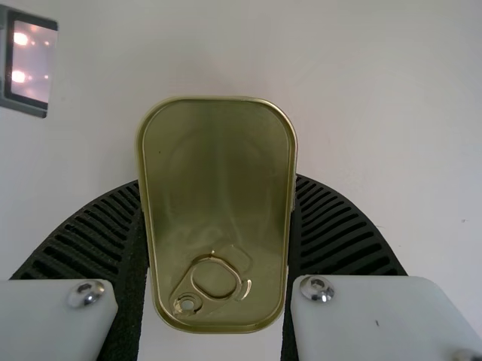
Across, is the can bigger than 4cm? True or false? True.
